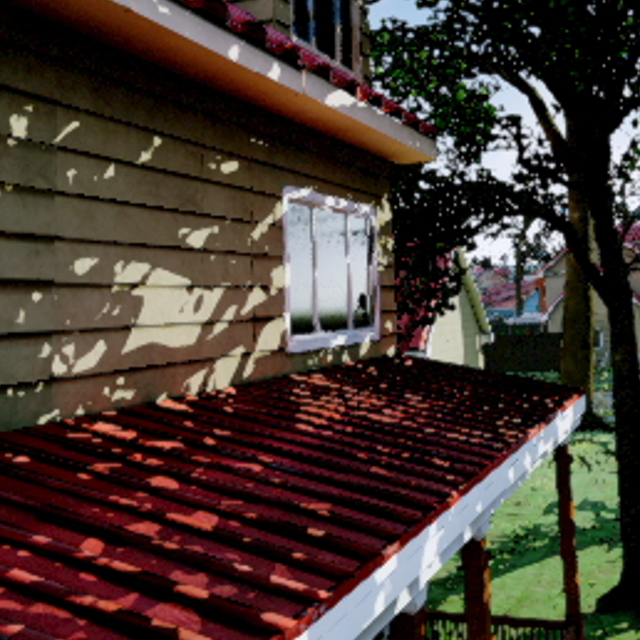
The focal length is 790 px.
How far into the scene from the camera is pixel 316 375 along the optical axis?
22.7 feet

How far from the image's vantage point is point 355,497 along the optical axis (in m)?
3.92

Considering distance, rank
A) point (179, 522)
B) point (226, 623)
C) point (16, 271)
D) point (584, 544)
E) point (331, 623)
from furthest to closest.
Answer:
point (584, 544) > point (16, 271) > point (179, 522) > point (331, 623) > point (226, 623)

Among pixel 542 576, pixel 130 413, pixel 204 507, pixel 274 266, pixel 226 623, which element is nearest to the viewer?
pixel 226 623

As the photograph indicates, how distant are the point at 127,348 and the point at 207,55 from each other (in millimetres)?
1896

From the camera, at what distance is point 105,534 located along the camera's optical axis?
124 inches

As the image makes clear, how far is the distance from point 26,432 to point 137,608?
6.15ft

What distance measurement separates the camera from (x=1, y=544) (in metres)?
3.01

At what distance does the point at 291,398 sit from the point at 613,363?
25.0ft

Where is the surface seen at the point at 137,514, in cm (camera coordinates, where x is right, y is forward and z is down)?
(-68, 339, 72)

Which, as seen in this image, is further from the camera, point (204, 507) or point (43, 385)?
point (43, 385)

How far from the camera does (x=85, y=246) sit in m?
4.73

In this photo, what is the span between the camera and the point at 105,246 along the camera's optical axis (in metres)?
4.87

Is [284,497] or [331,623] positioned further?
[284,497]

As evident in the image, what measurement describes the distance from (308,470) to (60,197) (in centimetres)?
201

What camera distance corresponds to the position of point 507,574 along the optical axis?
1360cm

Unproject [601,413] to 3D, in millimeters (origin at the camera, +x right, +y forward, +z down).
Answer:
(10383, 28906, 3279)

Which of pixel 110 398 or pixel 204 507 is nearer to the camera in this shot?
pixel 204 507

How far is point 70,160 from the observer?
15.1 feet

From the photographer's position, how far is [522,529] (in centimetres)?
1617

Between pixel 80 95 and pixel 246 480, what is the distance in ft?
7.81

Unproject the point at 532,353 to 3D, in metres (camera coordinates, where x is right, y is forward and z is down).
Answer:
(13.26, 48.79, 1.88)

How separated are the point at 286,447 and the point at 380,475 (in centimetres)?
63
